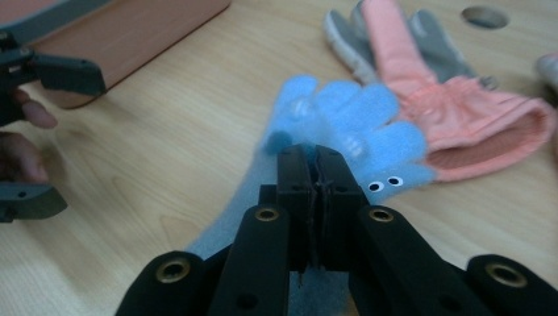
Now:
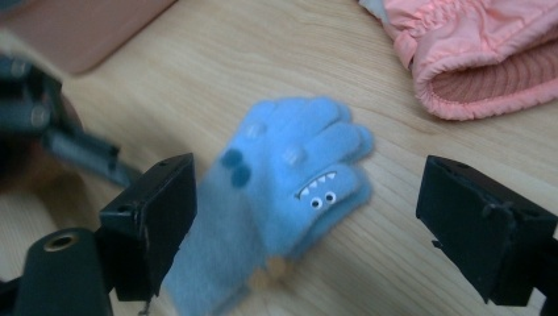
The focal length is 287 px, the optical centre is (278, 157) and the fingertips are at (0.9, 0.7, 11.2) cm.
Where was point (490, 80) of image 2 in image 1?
[465, 154]
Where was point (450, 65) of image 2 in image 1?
[446, 145]
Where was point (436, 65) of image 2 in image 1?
[436, 143]
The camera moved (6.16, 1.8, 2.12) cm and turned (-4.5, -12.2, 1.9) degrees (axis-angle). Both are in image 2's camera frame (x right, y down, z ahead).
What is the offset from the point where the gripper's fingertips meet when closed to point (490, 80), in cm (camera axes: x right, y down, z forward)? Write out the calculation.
In image 1: (465, 154)
Lens distortion: small
Without the rotation = (465, 154) rotated by (4.5, 12.2, -1.9) degrees = (569, 120)
Shift in x = 569 - 490 = 79 px
Pixels from centre = 569 - 278 = 291 px
Depth = (focal length * move right - pixels from centre * move ahead) / shift = (287 * 6.16 - 291 * 2.12) / 79 = (1767.92 - 616.92) / 79 = 1151 / 79 = 14.6 cm
Right of the camera = (x - centre x) * depth / focal length = (490 - 278) * 14.6 / 287 = 10.8 cm
Down from the camera = (y - centre y) * depth / focal length = (80 - 157) * 14.6 / 287 = -3.9 cm
From the fingertips = (right, down, depth) - fingertips = (10.8, -3.9, 14.6) - (0.9, 0.7, 11.2) = (9.9, -4.6, 3.4) cm
Would closing now pinch that exact spot? no
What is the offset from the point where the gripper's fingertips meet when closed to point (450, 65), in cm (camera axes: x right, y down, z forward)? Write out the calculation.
In image 1: (446, 145)
Lens distortion: small
Without the rotation = (446, 145) rotated by (4.5, 12.2, -1.9) degrees = (542, 110)
Shift in x = 542 - 450 = 92 px
Pixels from centre = 542 - 278 = 264 px
Depth = (focal length * move right - pixels from centre * move ahead) / shift = (287 * 6.16 - 264 * 2.12) / 92 = (1767.92 - 559.68) / 92 = 1208.24 / 92 = 13.1 cm
Right of the camera = (x - centre x) * depth / focal length = (450 - 278) * 13.1 / 287 = 7.9 cm
Down from the camera = (y - centre y) * depth / focal length = (65 - 157) * 13.1 / 287 = -4.2 cm
From the fingertips = (right, down, depth) - fingertips = (7.9, -4.2, 13.1) - (0.9, 0.7, 11.2) = (7.0, -4.9, 1.9) cm
Would closing now pinch that exact spot? no
